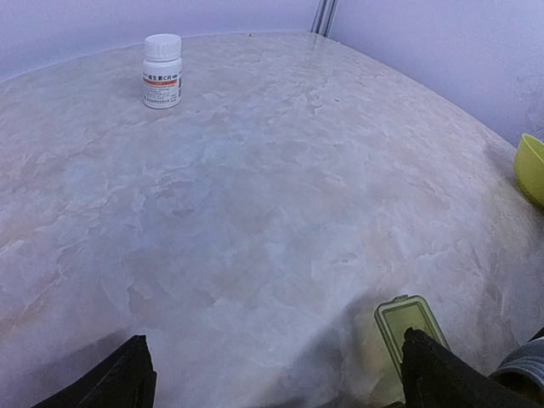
**Question:** The white bottle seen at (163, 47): how do the jaws need to move on all three axes to get there?
1: left 8.4 cm, up 10.8 cm, forward 16.7 cm
2: right 8.4 cm, up 10.8 cm, forward 16.7 cm
3: right 8.4 cm, down 10.8 cm, forward 16.7 cm
4: left 8.4 cm, down 10.8 cm, forward 16.7 cm
**Answer:** 1: left 8.4 cm, up 10.8 cm, forward 16.7 cm

**Question:** how much do we shift the wrist sideways to center the fingers on the lime-green bowl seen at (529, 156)
1: right 28.1 cm
2: left 28.1 cm
**Answer:** 1: right 28.1 cm

**Question:** How much reach is still needed along the approach axis to get level with the lime-green bowl?
1: 11.9 cm
2: 17.6 cm
3: 26.0 cm
**Answer:** 2: 17.6 cm

